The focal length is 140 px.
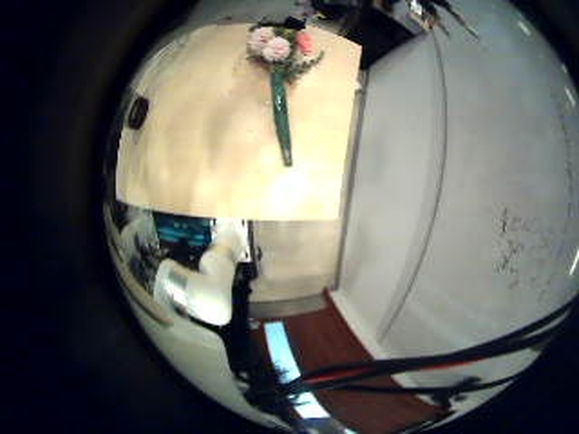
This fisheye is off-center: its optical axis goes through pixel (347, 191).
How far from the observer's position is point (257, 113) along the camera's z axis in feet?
1.02

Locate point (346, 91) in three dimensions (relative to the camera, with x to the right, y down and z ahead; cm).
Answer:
(-0.4, -36.8, 42.9)

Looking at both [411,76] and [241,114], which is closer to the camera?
[241,114]

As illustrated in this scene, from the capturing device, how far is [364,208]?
110.7 cm

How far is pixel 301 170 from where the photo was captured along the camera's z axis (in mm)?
409

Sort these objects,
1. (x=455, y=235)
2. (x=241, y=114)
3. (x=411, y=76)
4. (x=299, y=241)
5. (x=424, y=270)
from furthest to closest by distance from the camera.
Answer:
(x=299, y=241), (x=411, y=76), (x=424, y=270), (x=455, y=235), (x=241, y=114)

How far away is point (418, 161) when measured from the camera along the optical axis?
0.70m

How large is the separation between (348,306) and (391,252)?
2.909ft

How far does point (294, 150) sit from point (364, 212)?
83.3 cm

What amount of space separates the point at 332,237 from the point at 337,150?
1061 millimetres

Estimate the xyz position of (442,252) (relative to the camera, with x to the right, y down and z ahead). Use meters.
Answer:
(0.457, 0.295, 0.534)

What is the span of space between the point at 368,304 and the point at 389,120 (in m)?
1.49

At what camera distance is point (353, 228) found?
1.22 m

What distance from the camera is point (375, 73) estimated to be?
3.420 ft

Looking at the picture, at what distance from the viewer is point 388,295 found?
30.81 inches

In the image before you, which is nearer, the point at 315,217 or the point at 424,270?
the point at 315,217

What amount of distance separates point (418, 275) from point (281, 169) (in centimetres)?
83.7

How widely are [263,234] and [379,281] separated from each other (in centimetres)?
99.0

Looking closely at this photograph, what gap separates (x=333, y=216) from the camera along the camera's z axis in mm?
494

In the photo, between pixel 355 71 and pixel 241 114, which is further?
pixel 355 71

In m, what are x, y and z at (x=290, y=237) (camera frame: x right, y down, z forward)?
(-0.504, 0.412, 1.107)

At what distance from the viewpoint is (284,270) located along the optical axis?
1113 millimetres

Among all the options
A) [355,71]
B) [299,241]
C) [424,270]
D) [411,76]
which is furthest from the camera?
[299,241]
